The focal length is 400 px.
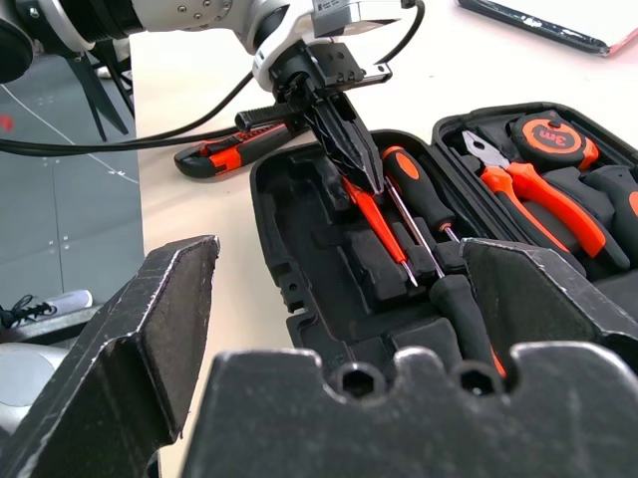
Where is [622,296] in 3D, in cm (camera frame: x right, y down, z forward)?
(17.1, 3.3, 22.0)

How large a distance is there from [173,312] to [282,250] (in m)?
0.163

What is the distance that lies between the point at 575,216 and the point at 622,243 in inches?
1.24

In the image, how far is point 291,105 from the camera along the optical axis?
26.6 centimetres

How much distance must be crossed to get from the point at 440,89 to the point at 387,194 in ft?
0.662

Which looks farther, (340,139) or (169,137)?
(169,137)

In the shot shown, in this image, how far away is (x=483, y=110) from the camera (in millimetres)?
325

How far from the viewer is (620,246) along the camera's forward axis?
0.816ft

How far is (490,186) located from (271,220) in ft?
0.500

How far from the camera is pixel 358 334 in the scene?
21.8cm

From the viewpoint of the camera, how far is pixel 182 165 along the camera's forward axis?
308 mm

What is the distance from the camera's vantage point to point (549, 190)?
267mm

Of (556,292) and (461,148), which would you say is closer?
(556,292)

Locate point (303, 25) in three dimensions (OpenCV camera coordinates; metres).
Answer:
(-0.007, -0.123, 0.229)

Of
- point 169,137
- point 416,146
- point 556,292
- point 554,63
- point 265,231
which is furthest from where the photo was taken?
point 554,63

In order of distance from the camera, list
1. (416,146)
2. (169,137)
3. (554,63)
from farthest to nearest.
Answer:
(554,63) → (169,137) → (416,146)

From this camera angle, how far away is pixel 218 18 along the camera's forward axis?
10.56 inches

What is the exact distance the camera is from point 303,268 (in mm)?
247

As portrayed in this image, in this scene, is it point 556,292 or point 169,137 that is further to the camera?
point 169,137

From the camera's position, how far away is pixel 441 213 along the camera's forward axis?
0.844 ft

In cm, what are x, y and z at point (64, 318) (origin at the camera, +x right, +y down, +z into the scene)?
(-63.2, 20.4, 98.8)

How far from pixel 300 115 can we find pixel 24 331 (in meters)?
1.031

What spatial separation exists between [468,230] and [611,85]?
32.2 centimetres
